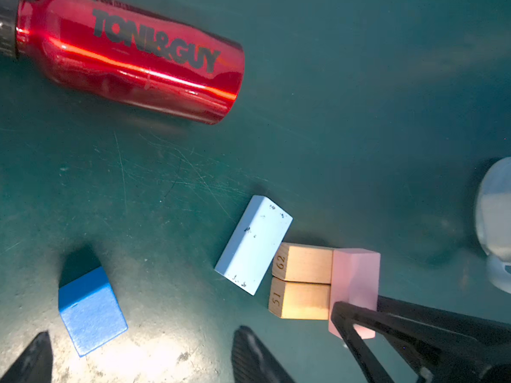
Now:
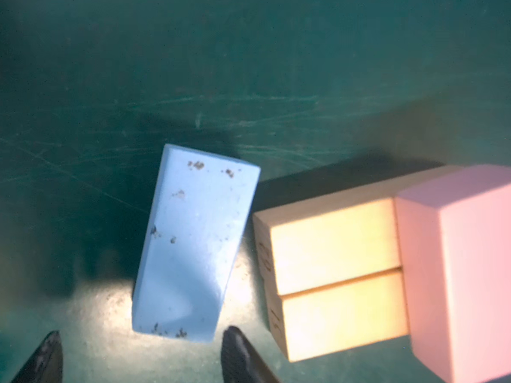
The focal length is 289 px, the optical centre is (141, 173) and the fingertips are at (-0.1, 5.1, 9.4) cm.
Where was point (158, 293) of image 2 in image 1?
[241, 257]
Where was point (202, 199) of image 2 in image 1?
[269, 222]
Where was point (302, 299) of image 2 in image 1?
[293, 285]
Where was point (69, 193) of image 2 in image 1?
[207, 201]
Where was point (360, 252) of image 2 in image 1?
[318, 271]
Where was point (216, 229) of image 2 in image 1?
[273, 237]
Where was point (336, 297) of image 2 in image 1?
[305, 289]
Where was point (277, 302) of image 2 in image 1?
[282, 284]
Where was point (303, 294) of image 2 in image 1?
[294, 283]
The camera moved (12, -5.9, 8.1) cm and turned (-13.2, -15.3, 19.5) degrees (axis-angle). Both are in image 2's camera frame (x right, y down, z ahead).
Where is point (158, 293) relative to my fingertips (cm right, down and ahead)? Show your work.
Match in image 1: (241, 257)
Lens distortion: small
With the camera's turn undone = (241, 257) rotated by (13.2, 15.3, -19.5) degrees = (348, 140)
Parallax in x = 348 - 158 = 190 px
Pixels from centre = 348 - 141 = 207 px
Depth = (focal length * move right - pixels from centre * move ahead) / parallax = (289 * 12 - 207 * 8.1) / 190 = (3468 - 1676.7) / 190 = 1791.3 / 190 = 9.4 cm
Right of the camera ~ 0.6 cm
Down from the camera ~ 3.6 cm
From the fingertips = (right, down, depth) - fingertips = (0.6, 3.6, 9.4) - (-0.1, 5.1, 9.4) = (0.7, -1.5, 0.0) cm
Between the fingers? maybe
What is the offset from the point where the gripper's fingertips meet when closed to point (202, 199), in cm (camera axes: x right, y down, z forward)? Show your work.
Match in image 1: (269, 222)
Lens distortion: small
With the camera's turn undone = (269, 222) rotated by (13.2, 15.3, -19.5) degrees = (376, 90)
Parallax in x = 376 - 202 = 174 px
Pixels from centre = 376 - 141 = 235 px
Depth = (focal length * move right - pixels from centre * move ahead) / parallax = (289 * 12 - 235 * 8.1) / 174 = (3468 - 1903.5) / 174 = 1564.5 / 174 = 9.0 cm
Right of the camera = (x - centre x) * depth / focal length = (202 - 141) * 9.0 / 289 = 1.9 cm
Down from the camera = (y - centre y) * depth / focal length = (199 - 173) * 9.0 / 289 = 0.8 cm
From the fingertips = (right, down, depth) - fingertips = (1.9, 0.8, 9.0) - (-0.1, 5.1, 9.4) = (2.0, -4.3, -0.4) cm
Between the fingers? no
